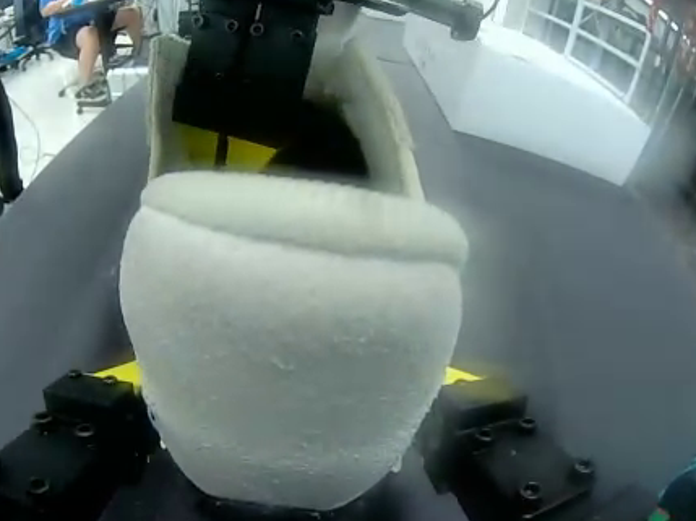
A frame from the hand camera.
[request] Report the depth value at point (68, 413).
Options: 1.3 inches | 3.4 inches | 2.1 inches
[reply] 2.1 inches
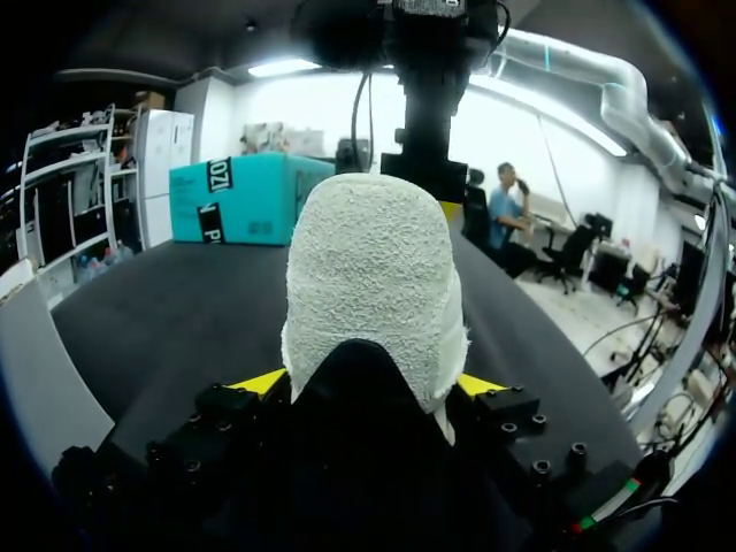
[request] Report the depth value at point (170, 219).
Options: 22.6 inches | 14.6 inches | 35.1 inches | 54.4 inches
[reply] 14.6 inches
